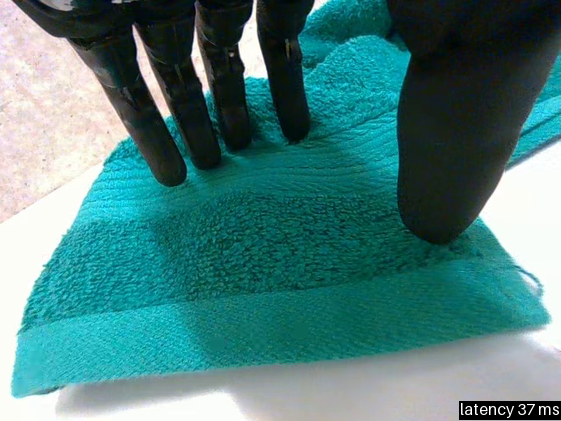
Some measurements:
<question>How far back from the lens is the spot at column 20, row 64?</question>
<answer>52.2 cm.</answer>
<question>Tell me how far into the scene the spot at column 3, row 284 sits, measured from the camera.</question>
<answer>27.5 cm.</answer>
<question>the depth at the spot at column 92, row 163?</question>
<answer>60.4 cm.</answer>
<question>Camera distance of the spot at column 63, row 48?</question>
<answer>54.4 cm.</answer>
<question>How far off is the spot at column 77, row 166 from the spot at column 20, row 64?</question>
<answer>16.8 cm.</answer>
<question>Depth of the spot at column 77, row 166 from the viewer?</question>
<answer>59.2 cm.</answer>
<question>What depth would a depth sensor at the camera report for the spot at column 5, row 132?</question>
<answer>53.3 cm.</answer>
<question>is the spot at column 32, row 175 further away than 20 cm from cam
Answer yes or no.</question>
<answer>Yes.</answer>
